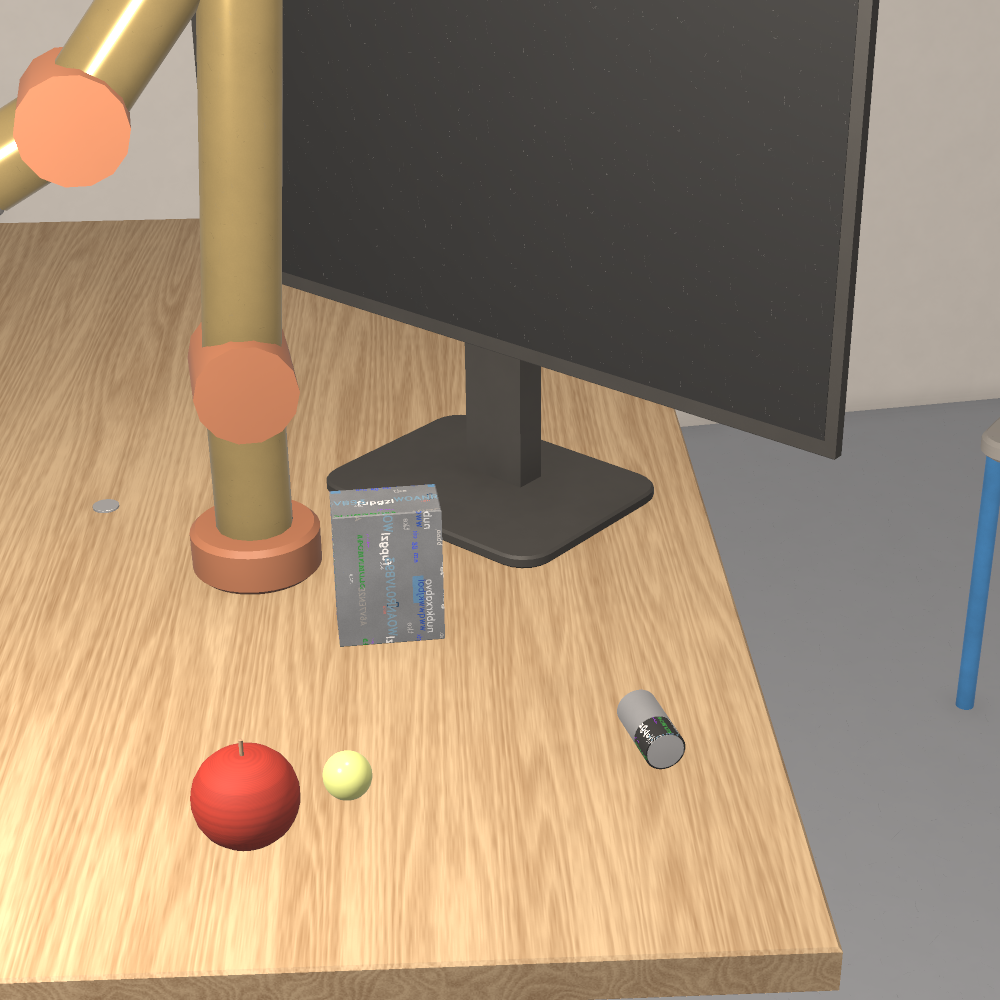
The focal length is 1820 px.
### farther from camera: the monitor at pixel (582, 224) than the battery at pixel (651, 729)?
yes

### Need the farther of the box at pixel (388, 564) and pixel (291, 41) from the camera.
pixel (291, 41)

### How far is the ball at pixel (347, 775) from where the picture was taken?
roughly 1.05 m

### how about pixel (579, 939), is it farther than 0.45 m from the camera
yes

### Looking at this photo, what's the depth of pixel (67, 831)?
roughly 1.05 m

